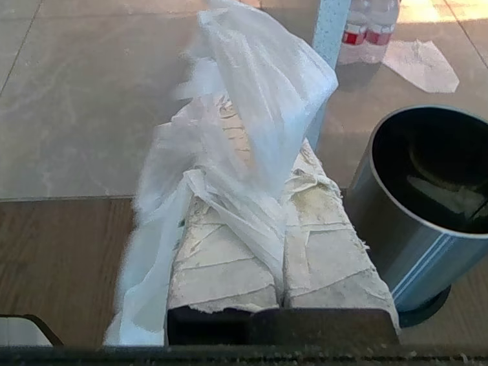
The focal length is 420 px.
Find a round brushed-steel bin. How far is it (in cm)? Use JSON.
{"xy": [442, 192], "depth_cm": 62.6}
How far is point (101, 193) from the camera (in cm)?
83.9
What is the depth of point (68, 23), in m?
1.203
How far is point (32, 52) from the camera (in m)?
1.125
